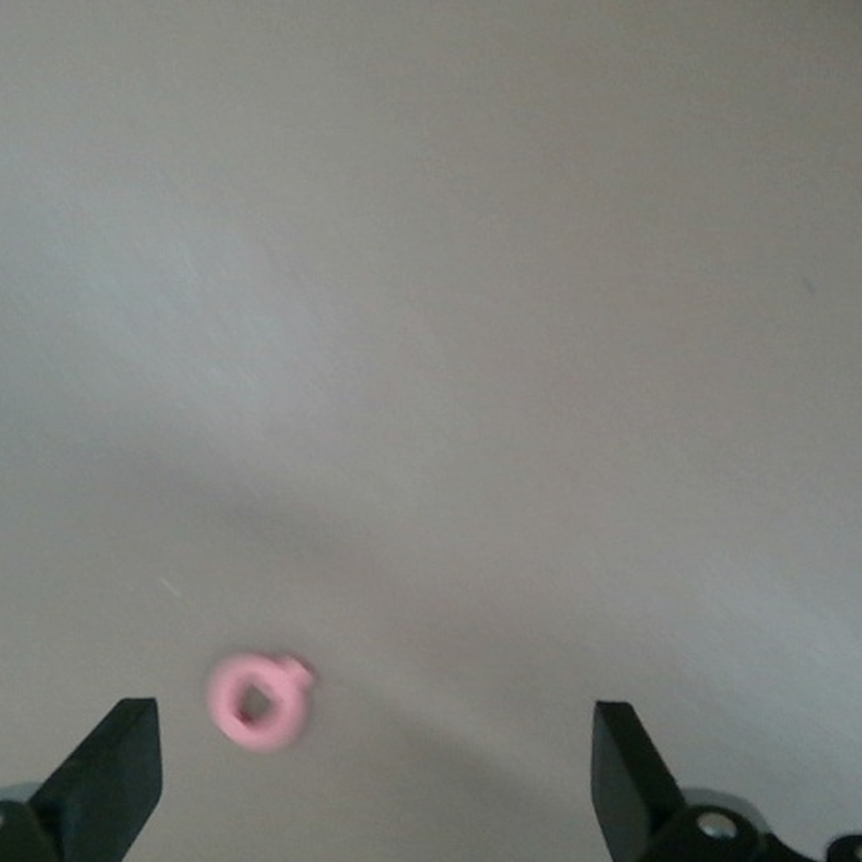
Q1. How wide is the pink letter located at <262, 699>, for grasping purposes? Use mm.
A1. 39 mm

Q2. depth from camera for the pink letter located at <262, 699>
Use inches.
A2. 11.1 in

